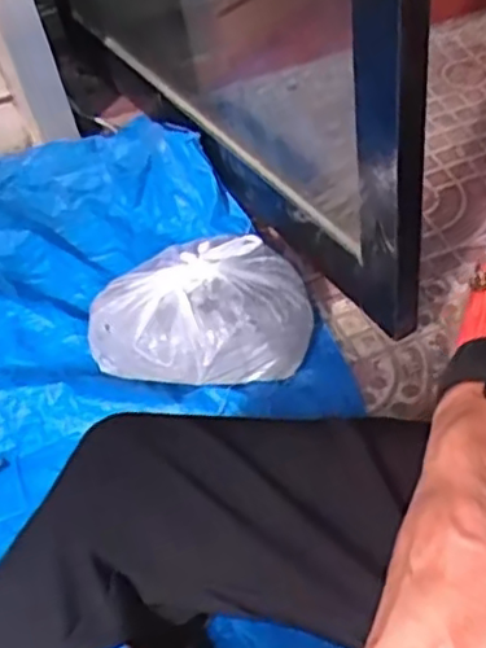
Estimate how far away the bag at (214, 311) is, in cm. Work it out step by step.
Opposite edges: (88, 316), (313, 308)
Real size ≈ 28.5 cm
Apparent size = √((313 − 88)² + (316 − 308)²) = 225 px
Focal length ≈ 790 px
Depth = focal length × real size / apparent size = 790 × 28.5 / 225 = 100.1 cm
